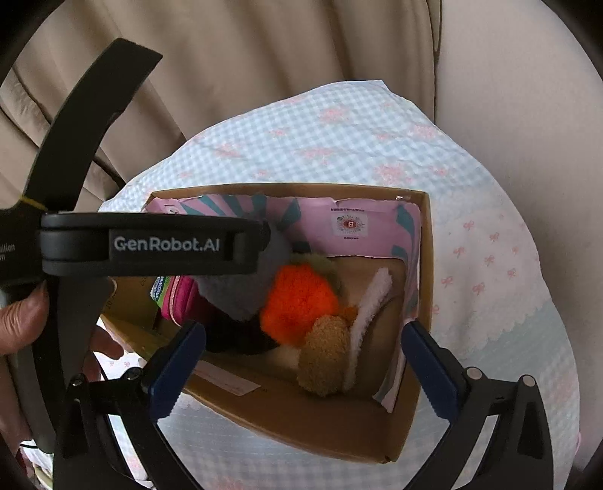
Operator: does the point at (469, 134) sit closer to the lens than the point at (296, 181) does
Robot: No.
Operator: does the point at (429, 179) sit closer to the lens than the point at (481, 227) does
Robot: No.
Operator: does the point at (294, 126) sit closer to the lens than the point at (369, 350) does
Robot: No.
Operator: what's the real distance the point at (294, 126) to the point at (469, 134)
Robot: 41.0 cm.
